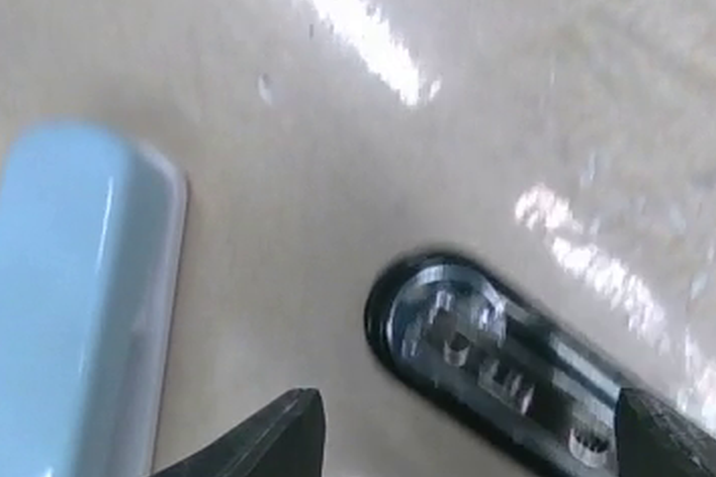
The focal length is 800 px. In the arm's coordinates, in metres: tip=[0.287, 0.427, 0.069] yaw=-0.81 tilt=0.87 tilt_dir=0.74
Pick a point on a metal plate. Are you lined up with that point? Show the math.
Metal plate: pixel (490, 370)
Spot straight below the gripper: (465, 382)
Error right in the picture ~ 0.006 m
Error up in the picture ~ 0.003 m
Picture right, in the arm's axes = (cos(yaw), sin(yaw)) = (cos(-0.81), sin(-0.81)) = (0.689, -0.724)
Picture up, in the arm's axes = (-sin(yaw), cos(yaw)) = (0.724, 0.689)
Move = error right * picture right + error up * picture up = 0.006 * (0.689, -0.724) + 0.003 * (0.724, 0.689) = (0.006, -0.002) m
Target = tip + move = (0.287, 0.427) + (0.006, -0.002) = (0.293, 0.425) m
Distance to move = sqrt(0.006**2 + (-0.002)**2) = 0.006 m
Lined up (within 0.02 m)? 0.006 < 0.02, so yes
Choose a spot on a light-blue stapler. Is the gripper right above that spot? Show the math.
Light-blue stapler: pixel (49, 344)
Spot straight below the gripper: (465, 382)
Error right in the picture ~ -0.083 m
Error up in the picture ~ 0.011 m
Picture right, in the arm's axes = (cos(yaw), sin(yaw)) = (cos(-0.81), sin(-0.81)) = (0.689, -0.724)
Picture up, in the arm's axes = (-sin(yaw), cos(yaw)) = (0.724, 0.689)
Move = error right * picture right + error up * picture up = -0.083 * (0.689, -0.724) + 0.011 * (0.724, 0.689) = (-0.049, 0.068) m
Target = tip + move = (0.287, 0.427) + (-0.049, 0.068) = (0.238, 0.495) m
Distance to move = sqrt((-0.049)**2 + 0.068**2) = 0.084 m
Lined up (within 0.02 m)? 0.084 >= 0.02, so no
